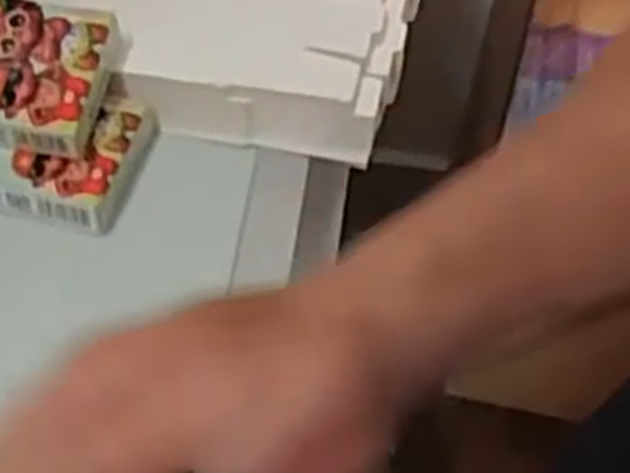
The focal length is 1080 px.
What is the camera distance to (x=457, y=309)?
1.087 feet

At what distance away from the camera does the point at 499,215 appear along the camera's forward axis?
1.134 ft

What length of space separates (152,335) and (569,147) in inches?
6.04

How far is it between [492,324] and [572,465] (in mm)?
137

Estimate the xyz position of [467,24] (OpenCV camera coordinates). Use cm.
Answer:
(18.1, -25.4, 137.5)

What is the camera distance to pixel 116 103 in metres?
0.503

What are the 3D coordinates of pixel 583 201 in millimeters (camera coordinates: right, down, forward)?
(85, -10, 360)

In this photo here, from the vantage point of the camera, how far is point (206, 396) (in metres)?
0.275

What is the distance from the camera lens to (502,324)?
0.349 metres

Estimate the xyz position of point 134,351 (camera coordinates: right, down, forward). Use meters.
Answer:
(-0.048, 0.031, 0.284)

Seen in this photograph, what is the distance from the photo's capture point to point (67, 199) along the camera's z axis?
18.29 inches

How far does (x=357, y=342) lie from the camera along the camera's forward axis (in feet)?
0.982

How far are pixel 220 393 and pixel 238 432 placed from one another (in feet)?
0.037

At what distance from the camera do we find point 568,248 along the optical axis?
35.7 cm

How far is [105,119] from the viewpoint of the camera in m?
0.497
